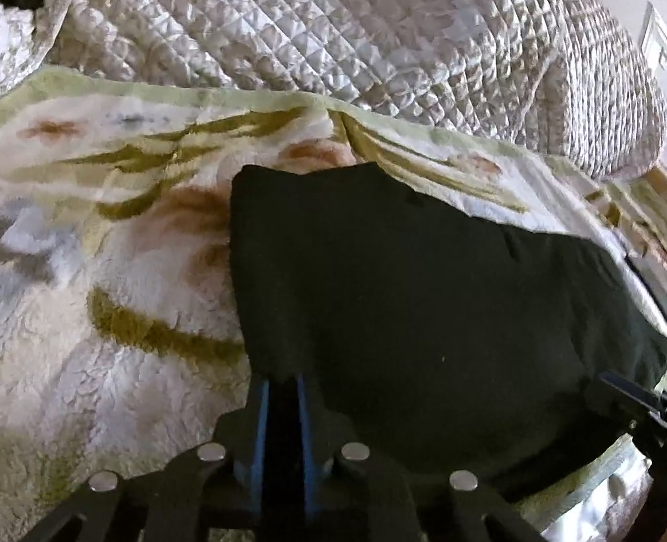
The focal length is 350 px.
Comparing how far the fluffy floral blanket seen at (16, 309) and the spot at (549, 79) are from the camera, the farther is the spot at (549, 79).
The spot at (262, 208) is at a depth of 19 cm.
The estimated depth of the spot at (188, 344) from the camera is 14 cm.
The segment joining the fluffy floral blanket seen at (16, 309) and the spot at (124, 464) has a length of 9 cm.
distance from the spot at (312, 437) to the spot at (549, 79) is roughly 72 cm
